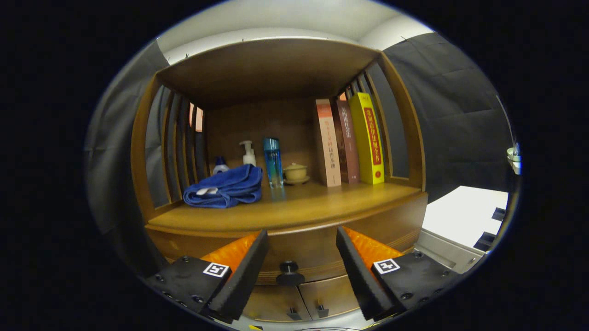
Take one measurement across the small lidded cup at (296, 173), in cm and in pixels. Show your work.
Physical size ≈ 7.3 cm
Edge pixels: (283, 175), (306, 172)
Size in pixels = √((306 - 283)² + (175 - 172)²) = 23 px
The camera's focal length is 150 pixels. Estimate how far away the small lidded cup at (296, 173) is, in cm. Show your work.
Distance from the camera = focal length × physical size / size in pixels = 150 × 7.3 / 23 = 47.6 cm
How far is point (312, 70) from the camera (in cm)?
32.8
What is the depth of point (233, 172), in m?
0.34
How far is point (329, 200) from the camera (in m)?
0.28
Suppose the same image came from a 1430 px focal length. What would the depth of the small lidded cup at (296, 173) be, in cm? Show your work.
Distance from the camera = focal length × physical size / size in pixels = 1430 × 7.3 / 23 = 453.9 cm
